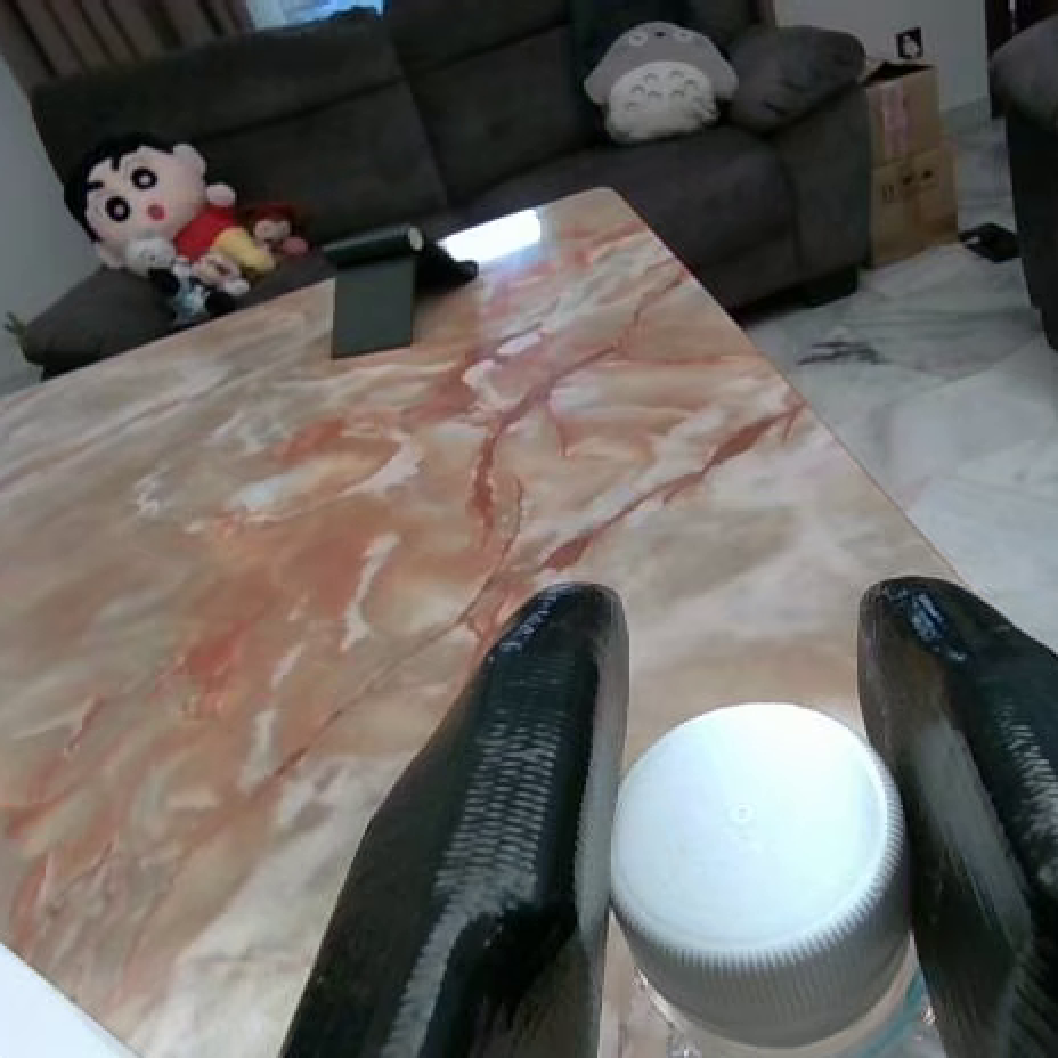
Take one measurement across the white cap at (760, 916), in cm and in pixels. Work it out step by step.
True size: about 3.0 cm
Edges: (760, 705), (760, 1045)
Apparent size = 1045 - 705 = 340 px
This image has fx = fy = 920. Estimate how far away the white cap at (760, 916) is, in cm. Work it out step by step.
Depth = focal length * true size / apparent size = 920 * 3.0 / 340 = 8.1 cm
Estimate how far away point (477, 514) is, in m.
0.421
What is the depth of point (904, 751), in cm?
8.4
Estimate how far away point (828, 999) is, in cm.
7.6
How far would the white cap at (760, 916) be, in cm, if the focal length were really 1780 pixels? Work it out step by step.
Depth = focal length * true size / apparent size = 1780 * 3.0 / 340 = 15.7 cm
